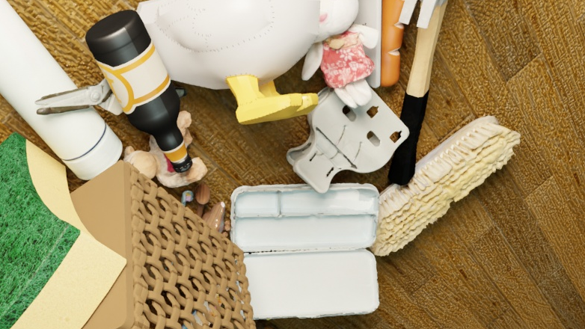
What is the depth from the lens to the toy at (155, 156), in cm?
81.7
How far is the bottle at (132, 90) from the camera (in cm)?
71.8
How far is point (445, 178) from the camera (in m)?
0.99
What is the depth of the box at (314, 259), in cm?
94.4
